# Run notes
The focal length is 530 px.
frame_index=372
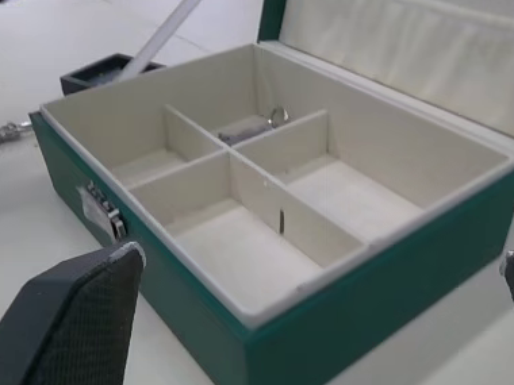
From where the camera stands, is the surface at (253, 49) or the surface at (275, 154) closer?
surface at (275, 154)

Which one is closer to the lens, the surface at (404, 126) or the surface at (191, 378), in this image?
surface at (191, 378)

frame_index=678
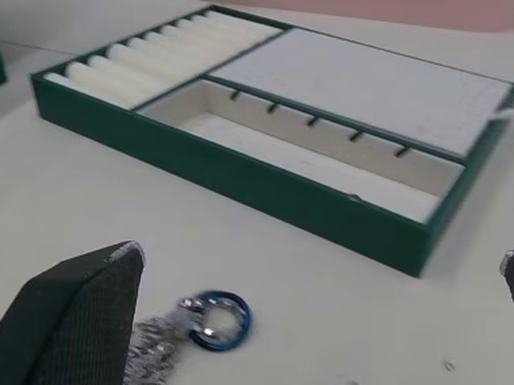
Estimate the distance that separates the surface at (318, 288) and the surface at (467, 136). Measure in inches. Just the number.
4.6

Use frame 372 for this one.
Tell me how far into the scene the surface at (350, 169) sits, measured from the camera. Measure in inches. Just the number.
13.8

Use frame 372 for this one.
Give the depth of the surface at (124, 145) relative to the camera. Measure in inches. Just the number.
14.2

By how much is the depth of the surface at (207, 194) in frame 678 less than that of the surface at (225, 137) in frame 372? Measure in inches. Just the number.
5.9

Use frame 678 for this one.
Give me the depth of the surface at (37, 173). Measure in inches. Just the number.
9.7

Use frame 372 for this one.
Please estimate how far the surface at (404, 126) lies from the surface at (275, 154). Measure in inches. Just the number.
3.2

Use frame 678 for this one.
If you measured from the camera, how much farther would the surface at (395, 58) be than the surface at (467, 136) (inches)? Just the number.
3.0

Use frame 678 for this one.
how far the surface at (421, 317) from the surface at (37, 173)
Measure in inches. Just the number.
7.0

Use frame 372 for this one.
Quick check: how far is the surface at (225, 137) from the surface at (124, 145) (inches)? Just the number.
2.8

